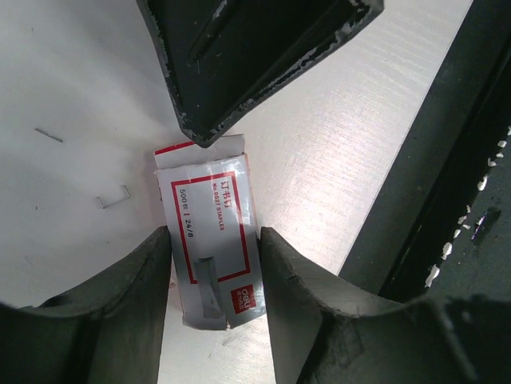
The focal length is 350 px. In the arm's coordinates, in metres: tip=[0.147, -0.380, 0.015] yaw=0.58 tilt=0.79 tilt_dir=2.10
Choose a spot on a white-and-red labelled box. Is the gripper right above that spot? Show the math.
White-and-red labelled box: pixel (202, 175)
Going straight down, the gripper lands at: (215, 234)
Offset right in the picture ≈ -0.006 m
Offset up in the picture ≈ 0.027 m
Picture right, in the arm's axes = (cos(yaw), sin(yaw)) = (cos(0.58), sin(0.58)) = (0.836, 0.548)
Picture up, in the arm's axes = (-sin(yaw), cos(yaw)) = (-0.548, 0.836)
Move = offset right × picture right + offset up × picture up = -0.006 × (0.836, 0.548) + 0.027 × (-0.548, 0.836) = (-0.020, 0.019) m
New position = tip + move = (0.147, -0.380) + (-0.020, 0.019) = (0.127, -0.361) m
Distance to move = √((-0.020)² + 0.019²) = 0.028 m
Lined up (within 0.02 m)? 0.028 ≥ 0.02, so no
